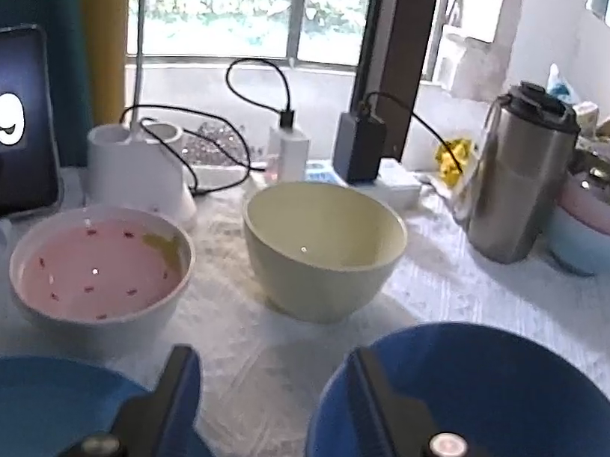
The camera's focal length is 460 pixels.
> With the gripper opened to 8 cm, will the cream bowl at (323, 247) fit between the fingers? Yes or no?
No
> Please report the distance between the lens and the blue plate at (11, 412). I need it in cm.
21.3 cm
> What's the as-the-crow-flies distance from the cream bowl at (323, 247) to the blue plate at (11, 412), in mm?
267 mm
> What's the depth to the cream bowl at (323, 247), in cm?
37.9 cm
